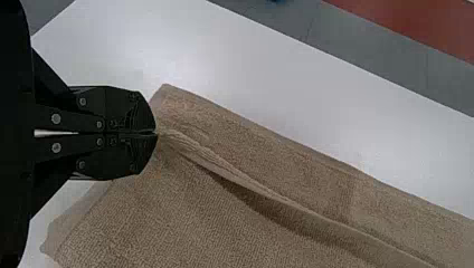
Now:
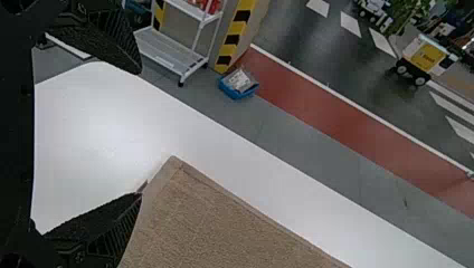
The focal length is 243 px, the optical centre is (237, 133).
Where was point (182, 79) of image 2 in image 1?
out of view
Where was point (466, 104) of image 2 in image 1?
out of view
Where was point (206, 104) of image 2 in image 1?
[244, 13]
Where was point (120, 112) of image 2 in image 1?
[153, 27]
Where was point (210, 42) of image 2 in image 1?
out of view
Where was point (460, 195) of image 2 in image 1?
out of view
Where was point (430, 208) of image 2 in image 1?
out of view
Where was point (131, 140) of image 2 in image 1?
[171, 57]
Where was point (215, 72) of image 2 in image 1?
out of view
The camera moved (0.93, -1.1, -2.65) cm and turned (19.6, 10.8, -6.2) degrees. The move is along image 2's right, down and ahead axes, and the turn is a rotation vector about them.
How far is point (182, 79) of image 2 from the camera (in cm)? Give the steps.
Match in image 1: out of view, so can't triangulate
Depth: about 169.4 cm
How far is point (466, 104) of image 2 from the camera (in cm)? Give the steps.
Match in image 1: out of view, so can't triangulate
Depth: about 492.9 cm
